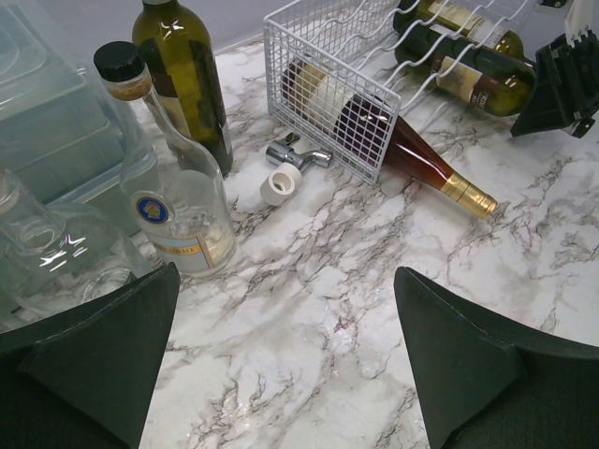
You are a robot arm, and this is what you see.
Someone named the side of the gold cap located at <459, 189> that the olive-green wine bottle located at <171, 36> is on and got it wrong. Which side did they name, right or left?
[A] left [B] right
B
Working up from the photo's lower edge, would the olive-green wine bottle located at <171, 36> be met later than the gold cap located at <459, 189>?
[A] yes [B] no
A
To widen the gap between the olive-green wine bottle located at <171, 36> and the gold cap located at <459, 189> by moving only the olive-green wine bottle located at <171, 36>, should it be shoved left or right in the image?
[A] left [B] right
A
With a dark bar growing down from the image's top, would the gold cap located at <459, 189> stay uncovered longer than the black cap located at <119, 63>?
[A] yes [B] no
A
